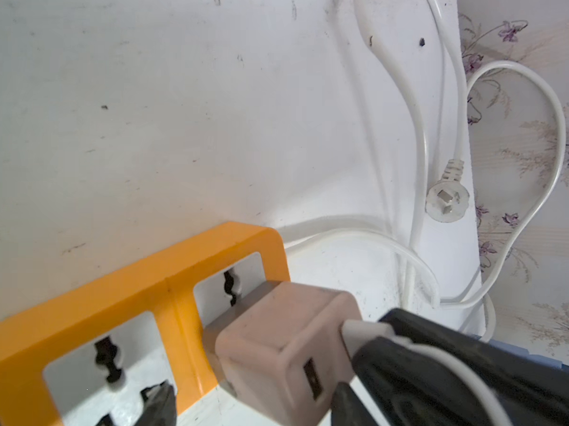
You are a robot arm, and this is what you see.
How far away from the fingertips is the laptop charger located at x=279, y=347?
Answer:
approximately 1.6cm
